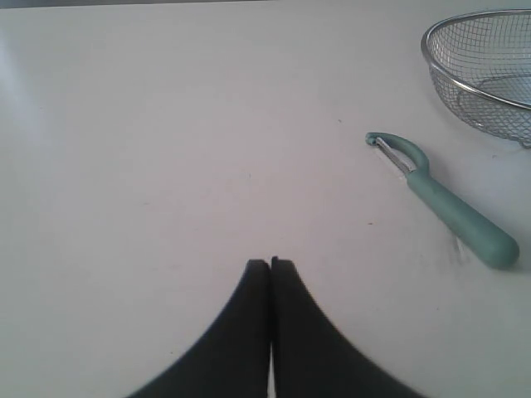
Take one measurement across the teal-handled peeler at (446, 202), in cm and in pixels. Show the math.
Physical size: about 16.2 cm
Edge pixels: (373, 131), (512, 266)
Apparent size = sqrt((512 - 373)^2 + (266 - 131)^2) = 194 px
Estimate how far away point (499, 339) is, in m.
0.234
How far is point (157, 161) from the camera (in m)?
0.351
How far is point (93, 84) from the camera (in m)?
0.451
